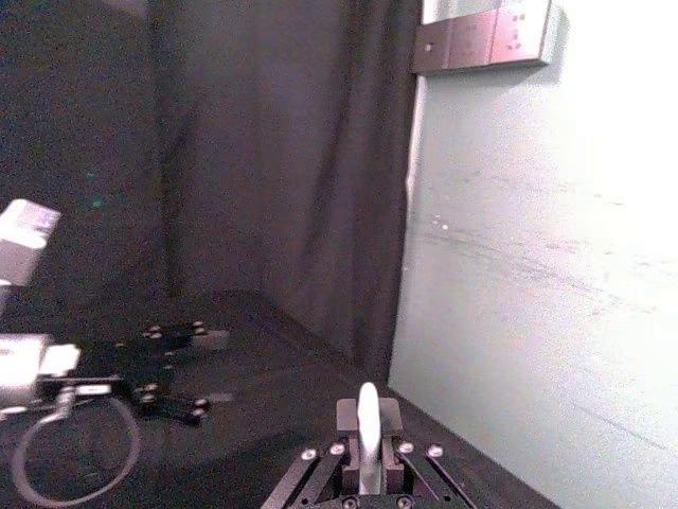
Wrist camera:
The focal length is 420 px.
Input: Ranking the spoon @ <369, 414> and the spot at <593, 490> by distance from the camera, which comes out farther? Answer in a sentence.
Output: That's the spot at <593, 490>.
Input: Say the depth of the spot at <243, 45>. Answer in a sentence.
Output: The spot at <243, 45> sits about 744 millimeters away.
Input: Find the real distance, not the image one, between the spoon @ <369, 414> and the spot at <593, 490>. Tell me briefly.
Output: About 750 millimeters.
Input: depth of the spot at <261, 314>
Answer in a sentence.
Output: It's 785 millimeters away.
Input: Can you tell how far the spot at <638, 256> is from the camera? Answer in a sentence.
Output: The camera is 592 millimeters from the spot at <638, 256>.
